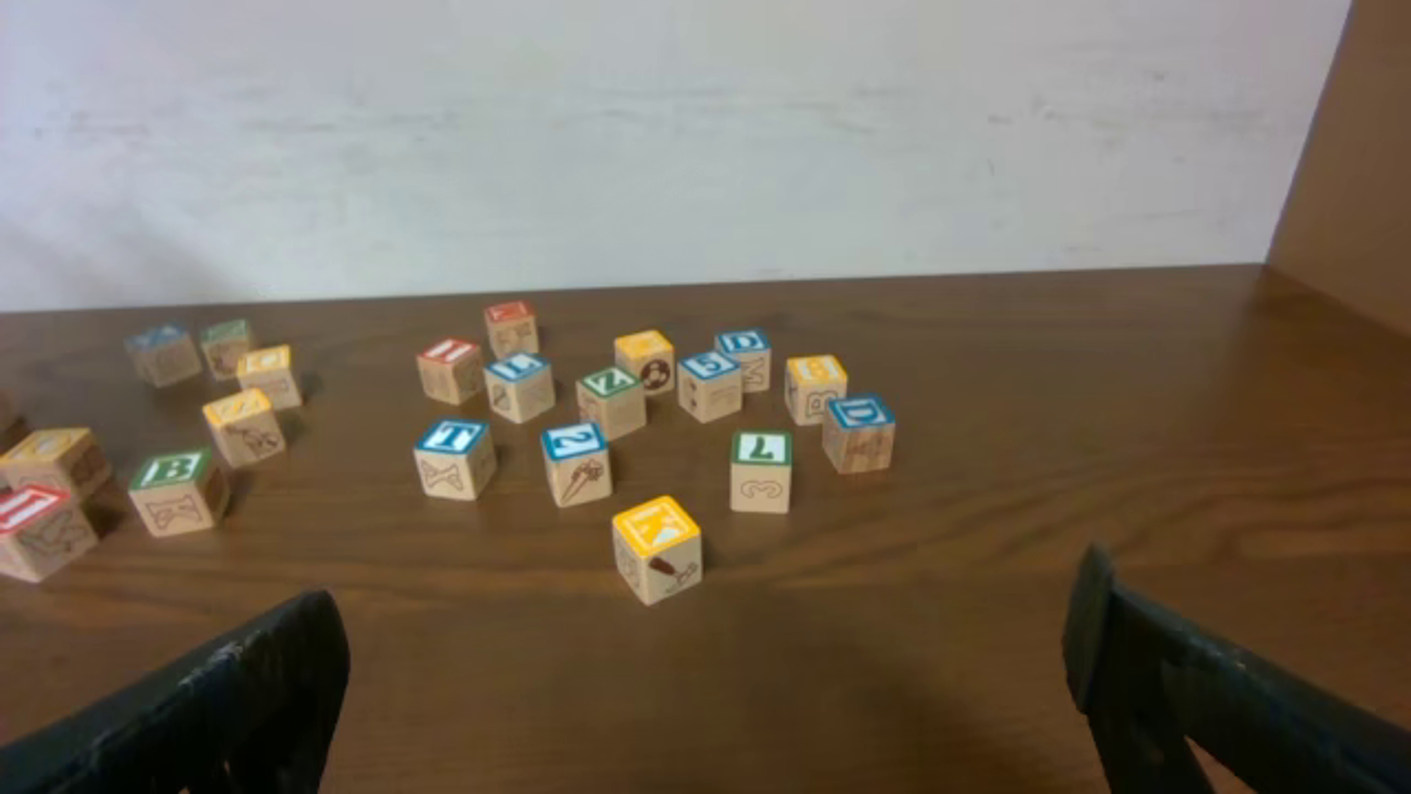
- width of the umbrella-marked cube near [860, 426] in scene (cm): 3.7
